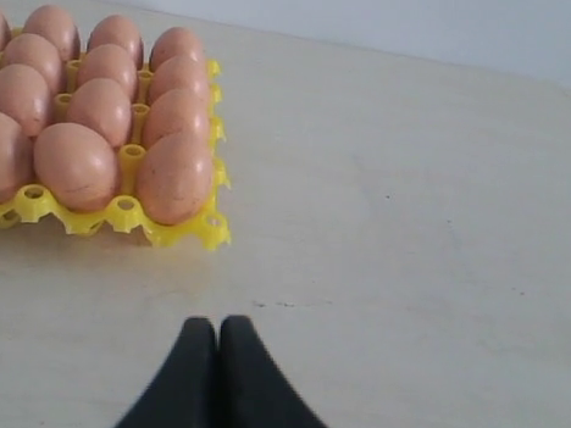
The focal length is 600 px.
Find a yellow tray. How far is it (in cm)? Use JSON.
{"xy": [31, 204], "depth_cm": 32.1}
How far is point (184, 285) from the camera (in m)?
0.355
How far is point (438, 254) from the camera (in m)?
0.415
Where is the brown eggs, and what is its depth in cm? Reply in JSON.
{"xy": [100, 111], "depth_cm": 36.4}
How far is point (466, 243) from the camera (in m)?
0.430
